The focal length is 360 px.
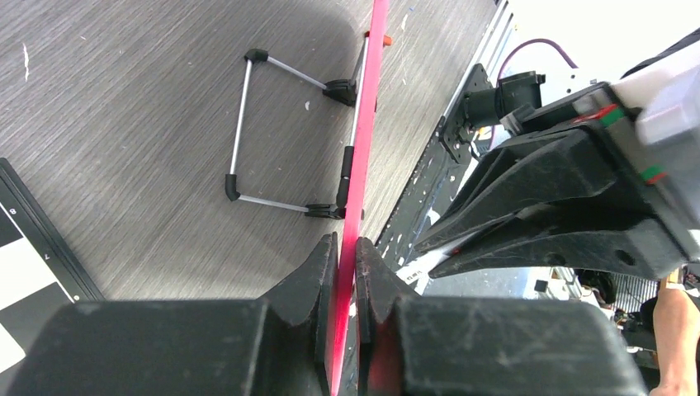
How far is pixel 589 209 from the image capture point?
15.0 cm

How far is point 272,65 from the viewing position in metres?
0.379

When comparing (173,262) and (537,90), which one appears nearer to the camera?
(173,262)

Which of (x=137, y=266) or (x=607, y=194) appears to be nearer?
(x=607, y=194)

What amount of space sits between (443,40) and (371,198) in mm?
317

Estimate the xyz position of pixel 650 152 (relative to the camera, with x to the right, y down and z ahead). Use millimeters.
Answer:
(101, -16, 118)

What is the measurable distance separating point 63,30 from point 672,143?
366 millimetres

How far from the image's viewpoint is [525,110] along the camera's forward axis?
0.648ft

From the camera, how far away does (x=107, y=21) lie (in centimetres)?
28.1

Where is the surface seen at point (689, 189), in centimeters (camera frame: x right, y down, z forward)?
(11.2, -0.4, 11.6)

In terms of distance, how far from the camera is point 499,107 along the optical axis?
57.0cm

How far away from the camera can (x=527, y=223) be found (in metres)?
0.178

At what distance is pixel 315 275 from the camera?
9.6 centimetres

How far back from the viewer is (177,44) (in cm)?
31.6

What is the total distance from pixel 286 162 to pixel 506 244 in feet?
0.878

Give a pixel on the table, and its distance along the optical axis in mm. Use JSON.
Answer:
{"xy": [165, 124], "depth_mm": 310}

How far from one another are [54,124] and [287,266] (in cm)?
23.7

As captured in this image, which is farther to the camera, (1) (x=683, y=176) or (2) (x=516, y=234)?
(2) (x=516, y=234)
